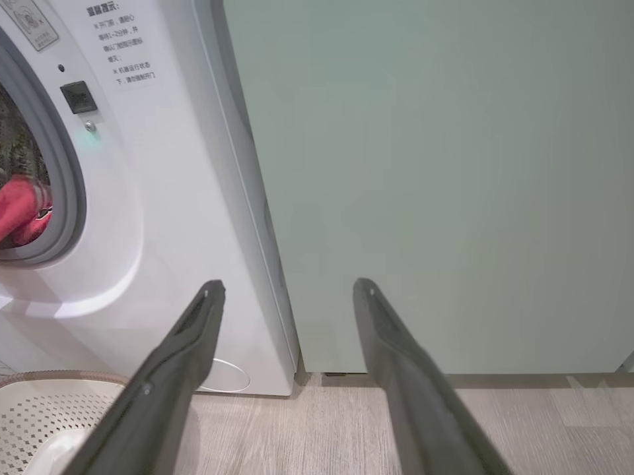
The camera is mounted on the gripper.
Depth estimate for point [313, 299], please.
Along the camera's viewing axis, point [313, 299] is 387 millimeters out.

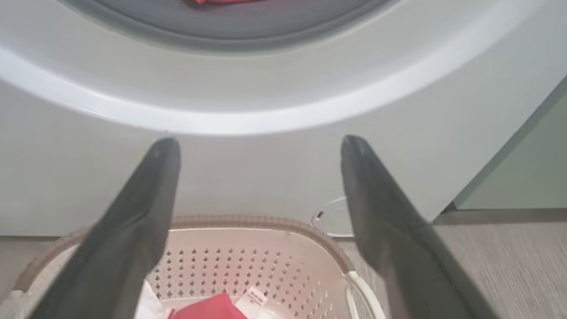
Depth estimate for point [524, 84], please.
Along the camera's viewing axis, point [524, 84] is 370 millimeters out.

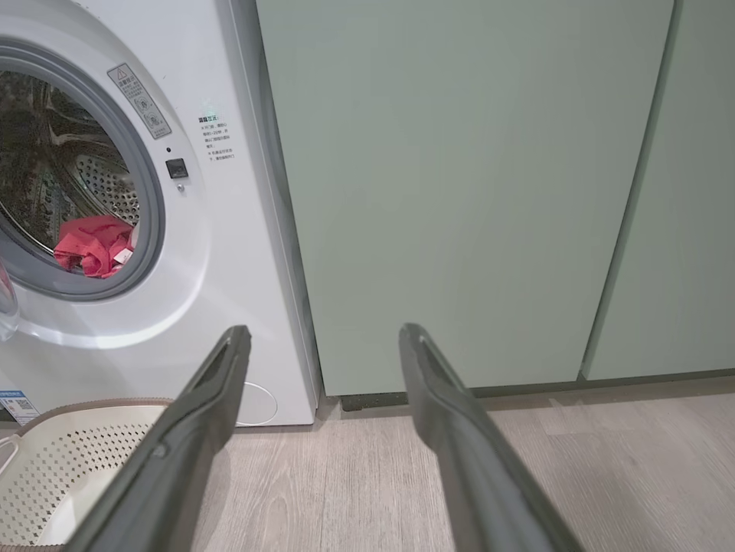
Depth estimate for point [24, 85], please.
Along the camera's viewing axis, point [24, 85] is 476 millimeters out.

